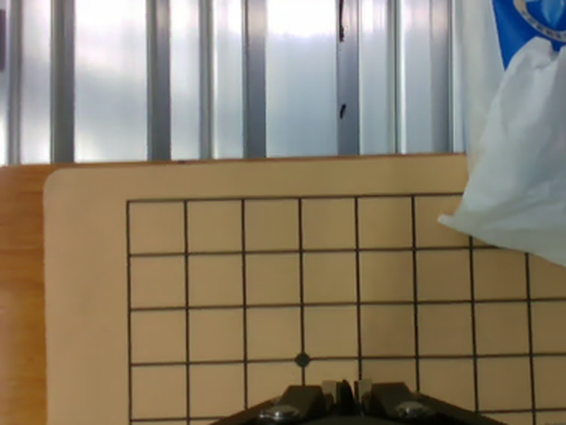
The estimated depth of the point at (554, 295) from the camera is 27.4 centimetres.
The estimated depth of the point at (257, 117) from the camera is 29.4 centimetres.
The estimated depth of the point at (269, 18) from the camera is 29.4 centimetres.
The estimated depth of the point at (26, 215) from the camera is 30.0 centimetres.
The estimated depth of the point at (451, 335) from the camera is 27.9 centimetres.
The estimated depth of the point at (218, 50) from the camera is 29.6 centimetres.
